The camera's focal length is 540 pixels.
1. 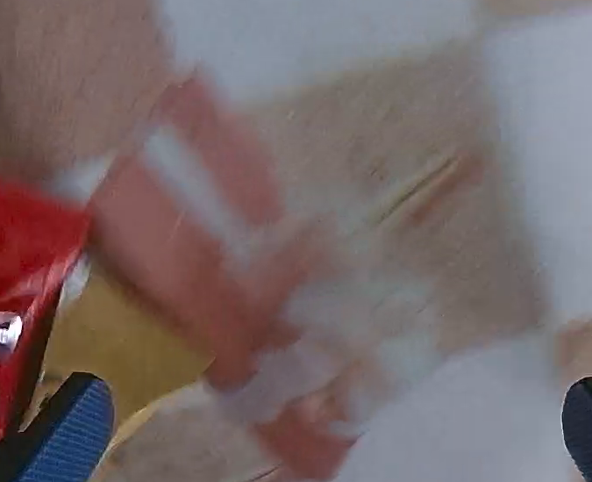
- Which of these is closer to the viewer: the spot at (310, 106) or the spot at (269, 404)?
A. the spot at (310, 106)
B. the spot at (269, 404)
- A.
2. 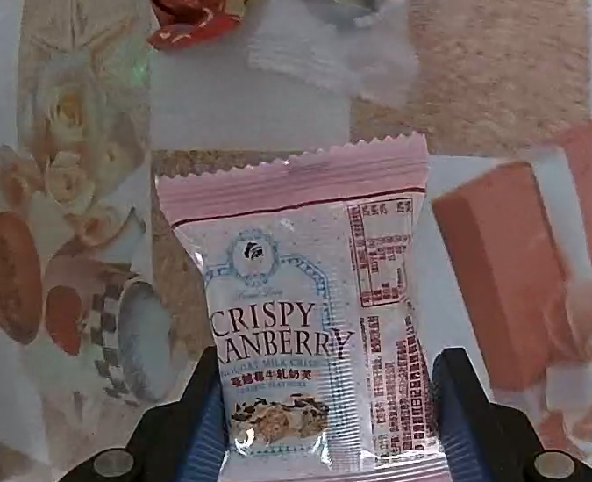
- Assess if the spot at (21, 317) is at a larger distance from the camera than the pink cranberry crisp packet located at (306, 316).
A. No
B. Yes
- B.
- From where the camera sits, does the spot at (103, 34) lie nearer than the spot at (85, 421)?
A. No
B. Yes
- B.
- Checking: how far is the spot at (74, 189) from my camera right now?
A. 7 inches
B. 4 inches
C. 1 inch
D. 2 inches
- A.
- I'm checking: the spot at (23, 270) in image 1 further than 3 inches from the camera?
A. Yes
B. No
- A.
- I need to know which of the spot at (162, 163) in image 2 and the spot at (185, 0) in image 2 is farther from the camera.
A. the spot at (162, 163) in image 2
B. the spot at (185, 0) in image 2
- A.
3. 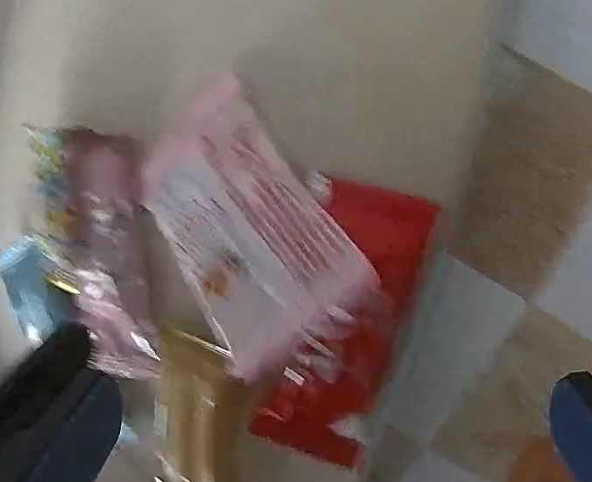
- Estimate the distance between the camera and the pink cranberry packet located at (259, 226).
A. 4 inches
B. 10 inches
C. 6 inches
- C.
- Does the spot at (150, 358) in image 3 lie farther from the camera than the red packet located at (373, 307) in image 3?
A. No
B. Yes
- B.
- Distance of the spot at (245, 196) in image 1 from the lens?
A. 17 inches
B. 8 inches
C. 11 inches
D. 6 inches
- D.
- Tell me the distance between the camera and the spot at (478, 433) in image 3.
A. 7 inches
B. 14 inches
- A.
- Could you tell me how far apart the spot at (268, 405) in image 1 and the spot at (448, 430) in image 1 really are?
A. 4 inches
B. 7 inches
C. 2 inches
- C.
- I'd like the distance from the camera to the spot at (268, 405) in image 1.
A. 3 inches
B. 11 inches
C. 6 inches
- C.
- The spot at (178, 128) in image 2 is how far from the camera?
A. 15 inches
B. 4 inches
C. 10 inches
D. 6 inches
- D.
